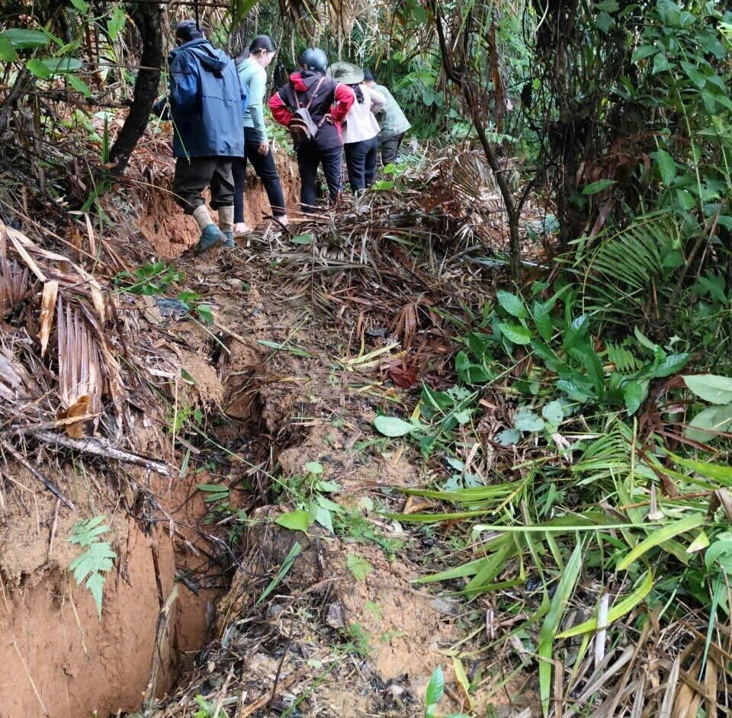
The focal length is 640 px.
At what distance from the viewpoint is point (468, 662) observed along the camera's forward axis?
204 centimetres

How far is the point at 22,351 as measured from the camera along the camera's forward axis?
2.31m

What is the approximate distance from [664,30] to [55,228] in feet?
10.3

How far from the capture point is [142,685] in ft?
8.30

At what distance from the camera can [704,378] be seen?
232 centimetres

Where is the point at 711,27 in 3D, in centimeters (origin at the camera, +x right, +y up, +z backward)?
(142, 137, -264)

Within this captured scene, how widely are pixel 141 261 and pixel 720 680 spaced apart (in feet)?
11.6

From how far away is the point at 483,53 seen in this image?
3.18 m

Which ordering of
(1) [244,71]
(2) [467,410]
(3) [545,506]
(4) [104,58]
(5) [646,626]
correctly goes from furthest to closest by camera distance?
(1) [244,71] → (4) [104,58] → (2) [467,410] → (3) [545,506] → (5) [646,626]

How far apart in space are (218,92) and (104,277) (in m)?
1.48

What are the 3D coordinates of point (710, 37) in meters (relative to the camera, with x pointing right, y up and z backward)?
(1.37, 1.28, -2.54)

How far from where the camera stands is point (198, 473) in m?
2.88

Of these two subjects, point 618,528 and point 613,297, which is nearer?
point 618,528

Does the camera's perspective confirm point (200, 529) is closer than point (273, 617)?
No

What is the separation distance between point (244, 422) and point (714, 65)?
2625mm

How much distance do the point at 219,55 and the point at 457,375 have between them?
8.03 feet

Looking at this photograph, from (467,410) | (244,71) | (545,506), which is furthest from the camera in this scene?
(244,71)

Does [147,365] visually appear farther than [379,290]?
No

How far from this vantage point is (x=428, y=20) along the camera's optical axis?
2.88 meters

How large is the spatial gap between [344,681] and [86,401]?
4.17 ft

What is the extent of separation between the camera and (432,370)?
310 cm

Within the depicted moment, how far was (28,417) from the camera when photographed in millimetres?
2150

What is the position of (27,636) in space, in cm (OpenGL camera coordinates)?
(-116, -95, -219)
